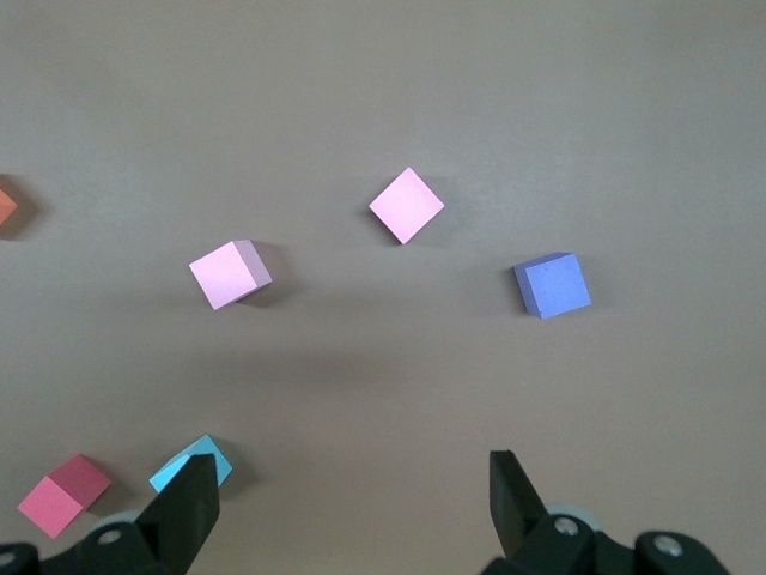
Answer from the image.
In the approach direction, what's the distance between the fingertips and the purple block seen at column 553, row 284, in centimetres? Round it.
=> About 35 cm
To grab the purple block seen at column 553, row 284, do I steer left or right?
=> Right
